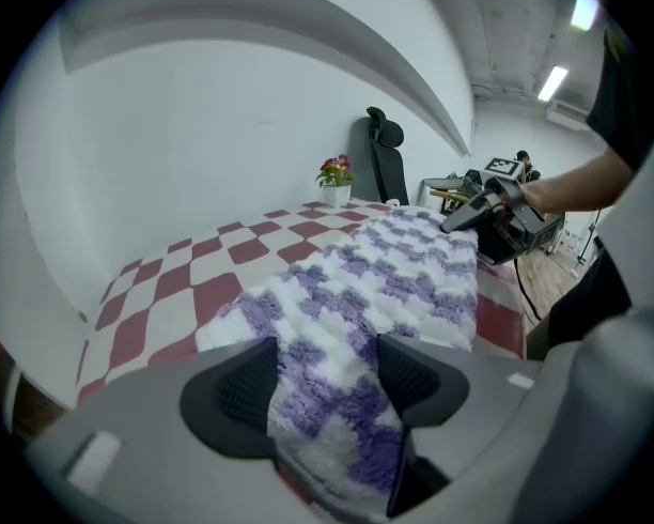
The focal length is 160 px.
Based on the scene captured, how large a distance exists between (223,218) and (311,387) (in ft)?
1.665

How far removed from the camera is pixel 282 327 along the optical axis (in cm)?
9.9

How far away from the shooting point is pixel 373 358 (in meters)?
0.106

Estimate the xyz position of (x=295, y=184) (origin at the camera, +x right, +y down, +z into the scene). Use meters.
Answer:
(-0.117, -0.285, 0.553)

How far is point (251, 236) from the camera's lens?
328 millimetres

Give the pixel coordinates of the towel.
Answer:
(394, 273)

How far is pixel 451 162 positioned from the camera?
1755 millimetres

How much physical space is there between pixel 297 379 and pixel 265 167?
559 mm

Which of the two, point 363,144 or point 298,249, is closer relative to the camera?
point 298,249

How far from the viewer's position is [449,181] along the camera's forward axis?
1067 millimetres

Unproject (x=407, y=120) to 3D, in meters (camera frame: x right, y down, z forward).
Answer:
(0.569, -1.004, 0.839)

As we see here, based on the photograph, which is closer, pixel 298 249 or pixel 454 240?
pixel 454 240

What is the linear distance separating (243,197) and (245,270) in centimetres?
33.8

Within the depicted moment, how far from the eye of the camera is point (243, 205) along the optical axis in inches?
18.06

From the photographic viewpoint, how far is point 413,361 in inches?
2.35

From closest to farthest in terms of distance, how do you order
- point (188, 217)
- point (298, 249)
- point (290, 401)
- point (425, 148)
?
1. point (290, 401)
2. point (298, 249)
3. point (188, 217)
4. point (425, 148)

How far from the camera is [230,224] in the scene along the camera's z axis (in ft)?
1.342

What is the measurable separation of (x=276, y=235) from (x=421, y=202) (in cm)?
164.0
